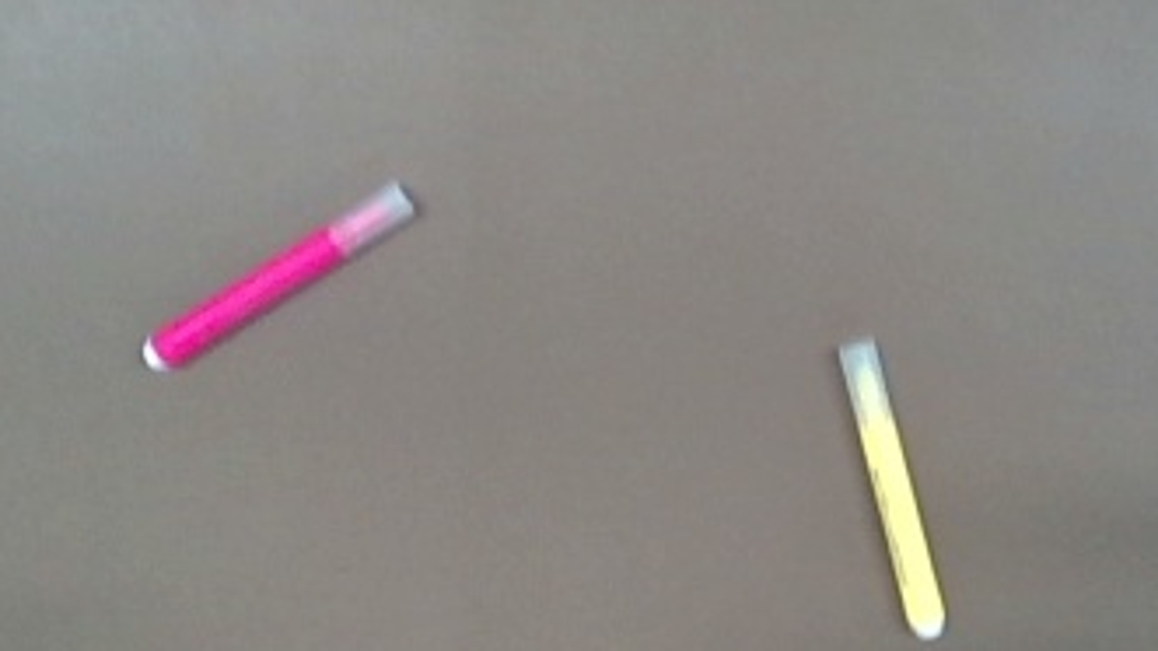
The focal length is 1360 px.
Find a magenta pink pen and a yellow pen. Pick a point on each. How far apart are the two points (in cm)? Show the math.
Magenta pink pen: at (390, 208), depth ≈ 58.3 cm
Yellow pen: at (865, 365), depth ≈ 58.8 cm
Offset in the image plane ≈ 21.6 cm
Depth offset = 58.8 − 58.3 = 0.5 cm
Distance = √(offset in the image plane² + depth offset²) = √(21.6² + 0.5²) = 21.6 cm
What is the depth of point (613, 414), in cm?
59.6
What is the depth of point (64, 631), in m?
0.614
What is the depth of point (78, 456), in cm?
60.3
